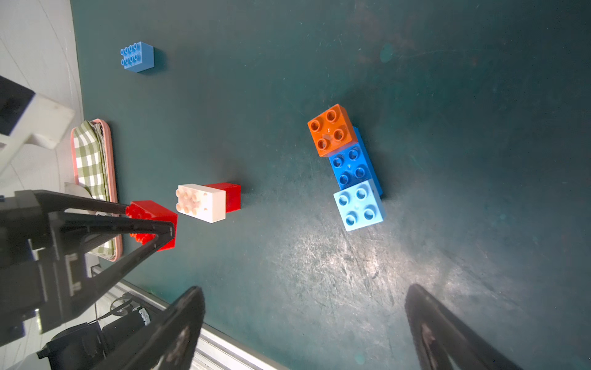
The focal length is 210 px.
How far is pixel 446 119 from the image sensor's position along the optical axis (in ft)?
0.557

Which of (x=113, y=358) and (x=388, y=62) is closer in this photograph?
(x=113, y=358)

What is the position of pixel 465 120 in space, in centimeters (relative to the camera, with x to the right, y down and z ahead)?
(13.3, -4.6, 16.4)

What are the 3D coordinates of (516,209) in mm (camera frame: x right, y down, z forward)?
(162, 18, 153)

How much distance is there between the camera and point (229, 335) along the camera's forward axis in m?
0.321

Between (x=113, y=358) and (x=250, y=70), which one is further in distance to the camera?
(x=250, y=70)

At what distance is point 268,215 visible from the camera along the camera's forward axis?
26.6 cm

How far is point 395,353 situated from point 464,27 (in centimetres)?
27.3

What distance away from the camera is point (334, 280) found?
0.747 ft

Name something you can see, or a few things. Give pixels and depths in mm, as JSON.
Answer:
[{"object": "blue brick", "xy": [350, 166], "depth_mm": 190}, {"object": "light-blue brick", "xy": [358, 204], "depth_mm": 170}, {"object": "orange brick", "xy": [331, 130], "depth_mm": 177}]

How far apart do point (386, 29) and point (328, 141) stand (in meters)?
0.110

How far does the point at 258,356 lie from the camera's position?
29.0 centimetres

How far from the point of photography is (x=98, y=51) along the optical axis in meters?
0.478

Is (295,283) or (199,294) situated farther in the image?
(295,283)

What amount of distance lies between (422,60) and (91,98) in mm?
709

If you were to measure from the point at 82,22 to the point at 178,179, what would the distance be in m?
0.514

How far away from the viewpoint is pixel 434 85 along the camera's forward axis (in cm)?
17.2

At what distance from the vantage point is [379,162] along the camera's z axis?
0.197 meters
